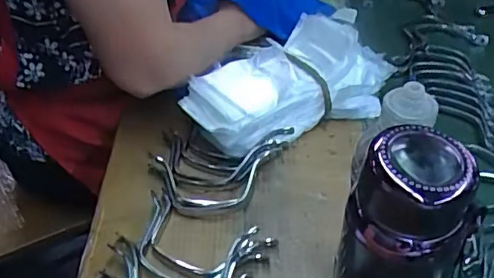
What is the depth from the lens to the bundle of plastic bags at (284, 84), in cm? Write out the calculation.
Edges: (210, 141), (372, 49)
True span parallel to the image plane ≈ 24.1 cm
Span in pixels = √((372 − 210)² + (141 − 49)²) = 186 px
Focal length ≈ 540 px
Depth = focal length × true span / span in pixels = 540 × 24.1 / 186 = 70.0 cm
